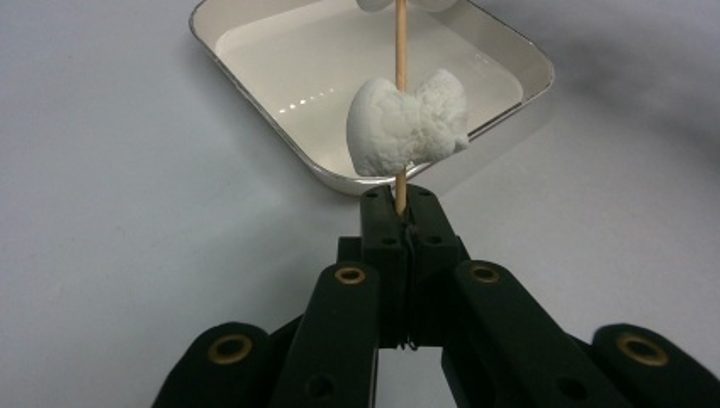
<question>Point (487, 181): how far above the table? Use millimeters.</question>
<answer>0 mm</answer>
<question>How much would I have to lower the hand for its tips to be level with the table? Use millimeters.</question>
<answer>33 mm</answer>
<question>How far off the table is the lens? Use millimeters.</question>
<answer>129 mm</answer>
